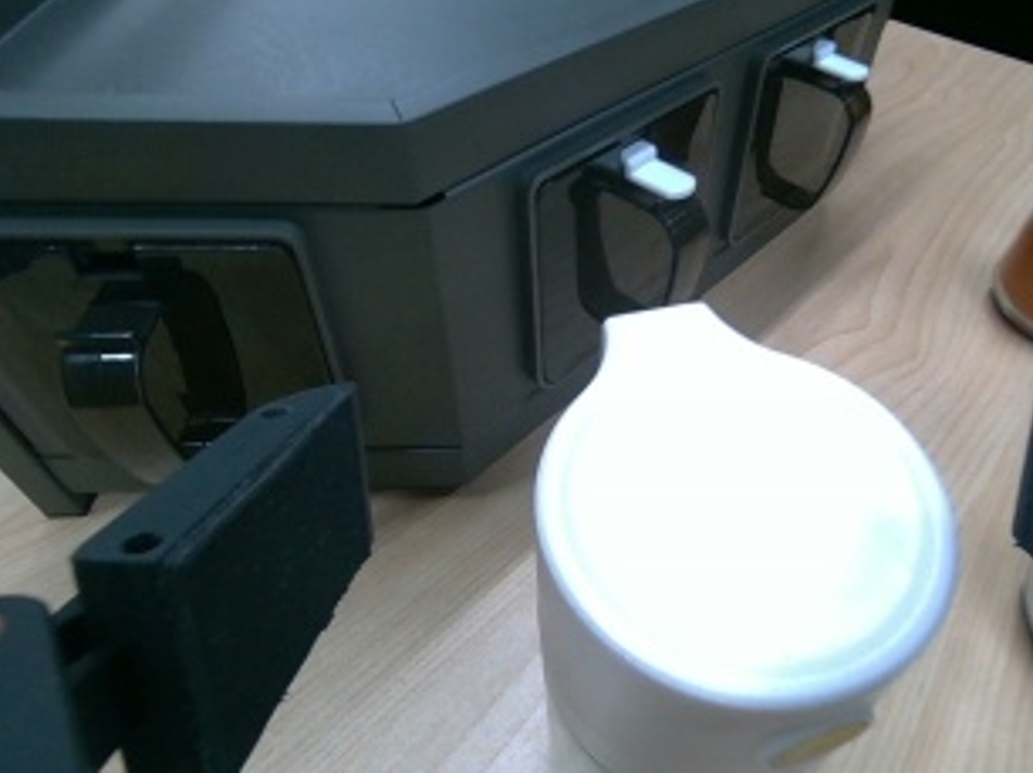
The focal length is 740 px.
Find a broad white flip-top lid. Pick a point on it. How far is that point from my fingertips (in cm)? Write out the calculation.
Where the fingertips would meet: pixel (679, 418), depth ≈ 11.4 cm
Broad white flip-top lid: pixel (747, 511), depth ≈ 12.7 cm
Ahead = object depth - fingertip depth = 12.7 - 11.4 = 1.3 cm
Right of the fingertips ≈ 1.3 cm
Down from the fingertips ≈ 1.7 cm
Straight-line distance = √(ahead² + right² + down²) = √(1.3² + 1.3² + 1.7²) = 2.5 cm
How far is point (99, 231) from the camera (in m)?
0.184
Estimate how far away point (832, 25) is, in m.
0.308
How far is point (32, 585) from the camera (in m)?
0.251
